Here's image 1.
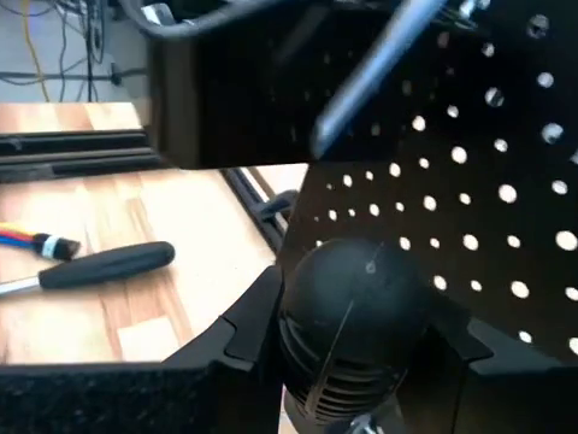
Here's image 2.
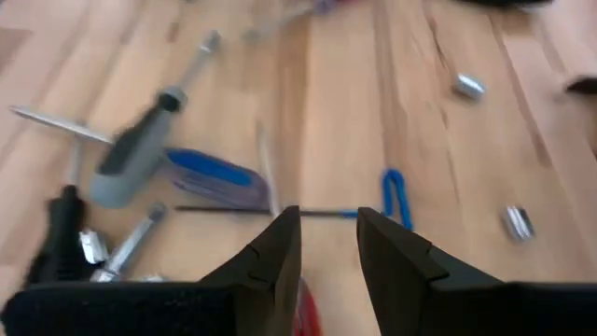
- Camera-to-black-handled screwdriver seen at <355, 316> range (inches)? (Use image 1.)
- 3 in
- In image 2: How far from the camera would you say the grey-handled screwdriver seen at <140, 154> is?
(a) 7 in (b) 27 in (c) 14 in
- a
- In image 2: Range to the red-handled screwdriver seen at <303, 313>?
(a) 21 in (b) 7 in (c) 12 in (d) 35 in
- b
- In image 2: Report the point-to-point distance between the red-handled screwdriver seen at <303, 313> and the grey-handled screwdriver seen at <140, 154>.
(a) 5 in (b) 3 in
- a
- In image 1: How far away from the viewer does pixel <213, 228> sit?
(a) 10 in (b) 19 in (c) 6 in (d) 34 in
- b
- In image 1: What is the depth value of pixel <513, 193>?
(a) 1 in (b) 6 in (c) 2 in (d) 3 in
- b
